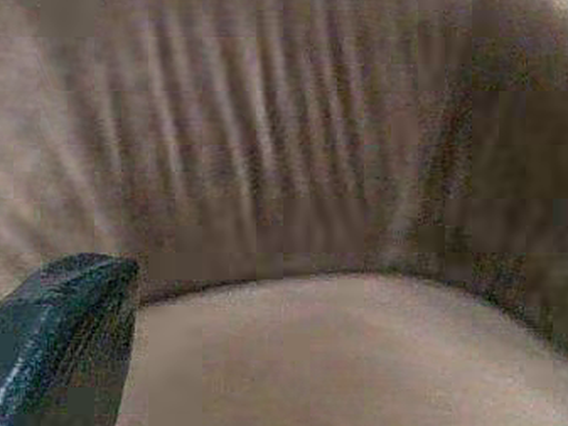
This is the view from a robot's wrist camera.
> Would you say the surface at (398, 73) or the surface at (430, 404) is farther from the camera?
surface at (398, 73)
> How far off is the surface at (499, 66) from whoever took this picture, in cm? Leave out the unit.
66
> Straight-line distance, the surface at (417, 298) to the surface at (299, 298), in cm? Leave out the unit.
13
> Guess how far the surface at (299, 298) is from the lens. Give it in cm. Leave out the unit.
74
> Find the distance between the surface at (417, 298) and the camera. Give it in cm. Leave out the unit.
74
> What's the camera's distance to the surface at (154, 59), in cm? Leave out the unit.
67
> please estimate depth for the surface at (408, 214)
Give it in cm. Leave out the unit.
74
